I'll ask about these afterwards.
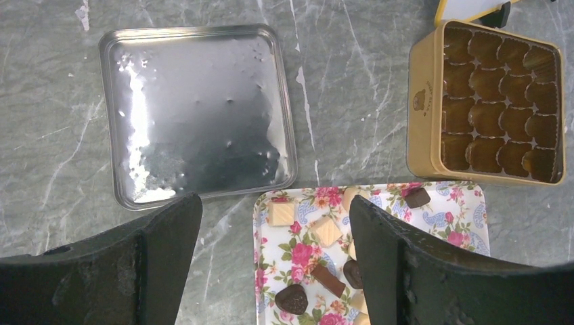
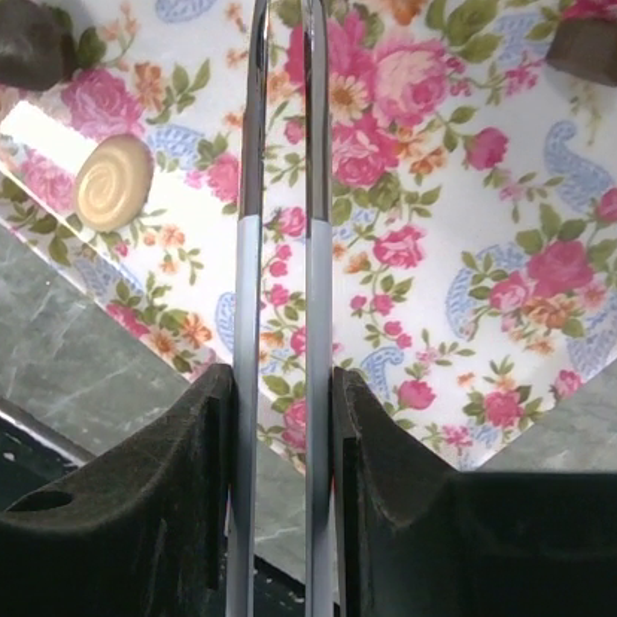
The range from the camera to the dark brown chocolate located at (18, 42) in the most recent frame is 21.9 cm.
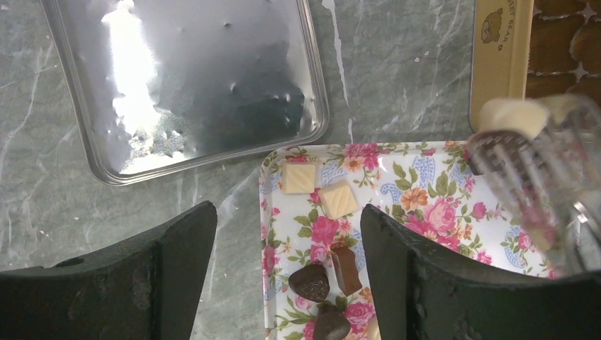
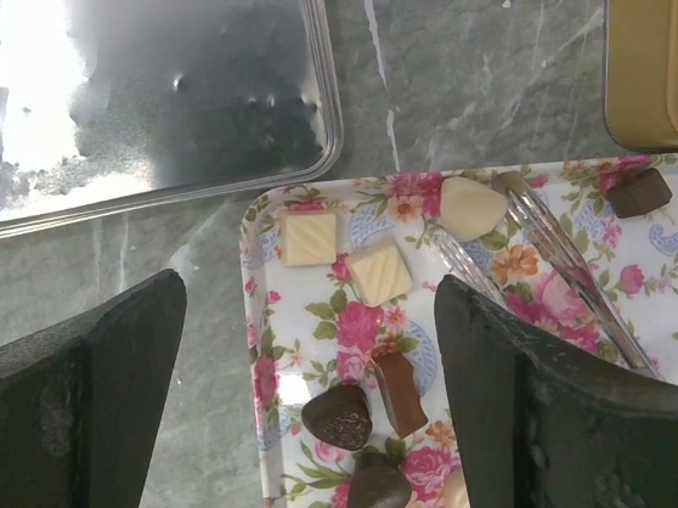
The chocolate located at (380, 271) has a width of 2.7 cm.
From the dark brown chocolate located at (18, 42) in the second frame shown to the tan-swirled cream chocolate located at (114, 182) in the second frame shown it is 5.6 cm.
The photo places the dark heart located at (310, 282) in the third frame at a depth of 24.8 cm.
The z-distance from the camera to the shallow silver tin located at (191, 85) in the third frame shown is 24.0 cm.
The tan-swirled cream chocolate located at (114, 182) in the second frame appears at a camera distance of 24.3 cm.
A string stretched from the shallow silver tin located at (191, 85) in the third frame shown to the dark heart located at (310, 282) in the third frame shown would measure 18.4 cm.
